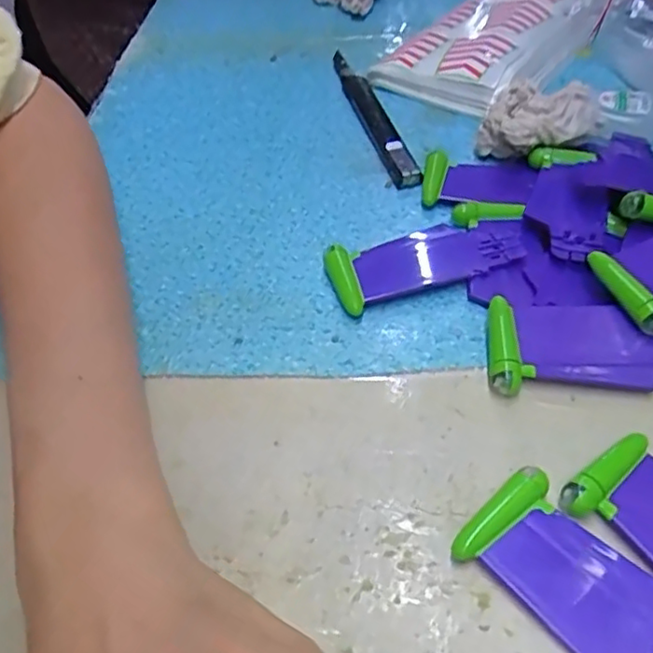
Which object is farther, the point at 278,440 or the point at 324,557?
the point at 278,440

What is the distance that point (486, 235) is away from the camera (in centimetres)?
31.8

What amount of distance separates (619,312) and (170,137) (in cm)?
28.0

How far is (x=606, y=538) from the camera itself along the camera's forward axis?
22.3 centimetres

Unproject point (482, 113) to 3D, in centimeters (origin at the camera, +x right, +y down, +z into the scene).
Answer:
(9.6, -13.1, 39.8)

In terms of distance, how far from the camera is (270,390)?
27.5 centimetres

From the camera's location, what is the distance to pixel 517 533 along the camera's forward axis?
8.78 inches

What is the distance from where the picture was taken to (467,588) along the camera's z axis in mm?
218

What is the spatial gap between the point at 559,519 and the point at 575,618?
0.107 ft

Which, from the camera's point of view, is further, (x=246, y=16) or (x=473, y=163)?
(x=246, y=16)

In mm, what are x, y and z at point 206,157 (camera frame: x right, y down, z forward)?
(-72, -102, 392)

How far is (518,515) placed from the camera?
0.23 m

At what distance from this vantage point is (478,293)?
30.0 centimetres

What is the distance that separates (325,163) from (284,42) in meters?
0.15

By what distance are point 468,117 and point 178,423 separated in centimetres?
25.9

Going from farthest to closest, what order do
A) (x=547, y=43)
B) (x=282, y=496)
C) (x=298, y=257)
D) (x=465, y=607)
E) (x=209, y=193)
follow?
(x=547, y=43)
(x=209, y=193)
(x=298, y=257)
(x=282, y=496)
(x=465, y=607)

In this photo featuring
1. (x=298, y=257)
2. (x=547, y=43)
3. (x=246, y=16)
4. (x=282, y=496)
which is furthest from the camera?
(x=246, y=16)

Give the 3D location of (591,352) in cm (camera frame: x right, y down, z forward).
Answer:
(11.0, 1.1, 26.9)

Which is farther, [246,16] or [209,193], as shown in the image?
[246,16]

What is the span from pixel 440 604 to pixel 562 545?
46 millimetres

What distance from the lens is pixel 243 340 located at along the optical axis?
0.29 m

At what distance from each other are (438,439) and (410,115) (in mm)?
241

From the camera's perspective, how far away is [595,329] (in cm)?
27.3
